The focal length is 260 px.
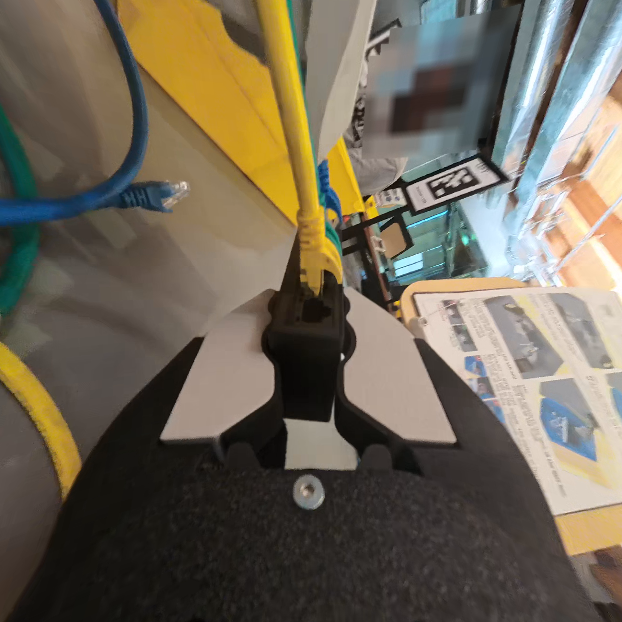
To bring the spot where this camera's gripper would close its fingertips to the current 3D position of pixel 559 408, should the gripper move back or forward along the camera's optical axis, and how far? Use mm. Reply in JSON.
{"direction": "forward", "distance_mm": 194}

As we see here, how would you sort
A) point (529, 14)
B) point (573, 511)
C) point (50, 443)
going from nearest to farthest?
1. point (50, 443)
2. point (573, 511)
3. point (529, 14)

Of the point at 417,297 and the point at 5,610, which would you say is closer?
the point at 5,610

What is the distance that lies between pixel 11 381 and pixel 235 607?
0.093 meters

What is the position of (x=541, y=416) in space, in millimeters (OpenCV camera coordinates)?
(292, 134, 330)

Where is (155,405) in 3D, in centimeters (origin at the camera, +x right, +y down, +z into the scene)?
(-4.1, 2.5, 6.9)

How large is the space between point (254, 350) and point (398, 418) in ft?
0.159

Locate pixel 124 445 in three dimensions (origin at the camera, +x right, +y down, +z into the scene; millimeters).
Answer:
(-43, 31, 60)

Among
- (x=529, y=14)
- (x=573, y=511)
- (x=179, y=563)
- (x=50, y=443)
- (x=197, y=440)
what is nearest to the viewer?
(x=179, y=563)

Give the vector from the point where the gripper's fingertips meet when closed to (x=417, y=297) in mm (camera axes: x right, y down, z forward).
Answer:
(159, -10, 244)

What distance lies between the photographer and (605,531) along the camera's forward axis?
11.22 inches

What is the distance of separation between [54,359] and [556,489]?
0.463 metres

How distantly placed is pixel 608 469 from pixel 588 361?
5.61 inches

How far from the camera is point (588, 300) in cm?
44.1

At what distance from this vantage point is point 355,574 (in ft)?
0.131

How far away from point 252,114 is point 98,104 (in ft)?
0.380

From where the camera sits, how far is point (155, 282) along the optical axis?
141mm

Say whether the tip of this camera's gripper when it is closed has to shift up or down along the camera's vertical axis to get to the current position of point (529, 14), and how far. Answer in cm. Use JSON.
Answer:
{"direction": "up", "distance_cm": 294.5}

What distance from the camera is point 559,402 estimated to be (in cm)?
34.1

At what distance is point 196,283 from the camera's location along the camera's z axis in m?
0.170

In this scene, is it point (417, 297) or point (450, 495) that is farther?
point (417, 297)

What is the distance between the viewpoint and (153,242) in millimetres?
148

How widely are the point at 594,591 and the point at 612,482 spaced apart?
722.4 cm

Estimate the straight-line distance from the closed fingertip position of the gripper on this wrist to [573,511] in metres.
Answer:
0.401

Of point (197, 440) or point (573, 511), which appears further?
point (573, 511)

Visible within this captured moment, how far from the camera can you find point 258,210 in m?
0.293

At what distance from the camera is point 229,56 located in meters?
0.178
